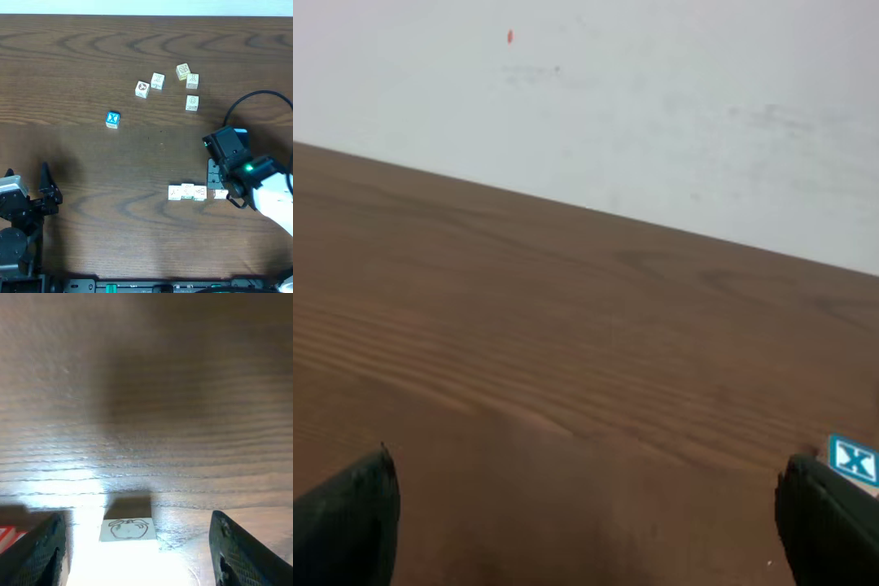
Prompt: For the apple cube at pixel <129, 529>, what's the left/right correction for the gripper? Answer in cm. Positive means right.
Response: -0.2

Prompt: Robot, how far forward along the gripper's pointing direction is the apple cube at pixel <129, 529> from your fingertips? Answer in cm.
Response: 4.0

